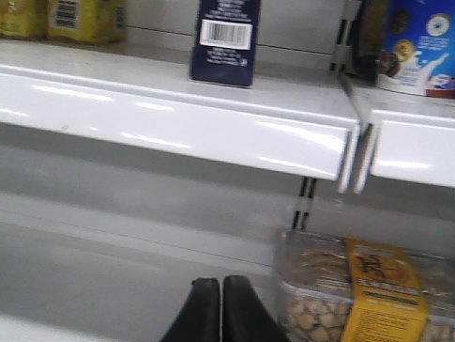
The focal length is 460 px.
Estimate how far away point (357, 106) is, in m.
0.28
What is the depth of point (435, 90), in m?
0.35
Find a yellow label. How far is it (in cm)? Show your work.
Pixel: (377, 300)
Endpoints: (352, 302), (427, 307)
Size in pixels = √((427 − 352)² + (307 − 302)²) = 75 px
Physical size ≈ 7.4 cm
Distance from the camera = focal length × physical size / size in pixels = 460 × 7.4 / 75 = 45.4 cm
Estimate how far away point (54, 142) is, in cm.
66.8
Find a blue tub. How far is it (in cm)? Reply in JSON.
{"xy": [429, 37], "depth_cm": 33.7}
